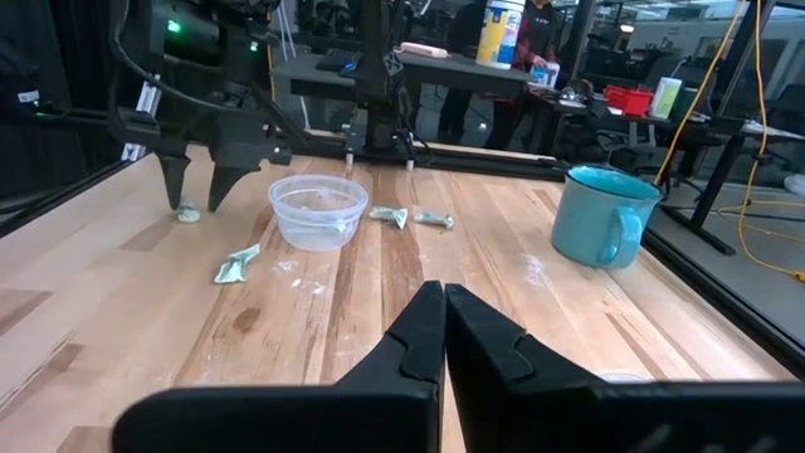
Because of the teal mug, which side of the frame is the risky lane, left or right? right
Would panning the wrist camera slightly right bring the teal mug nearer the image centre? yes
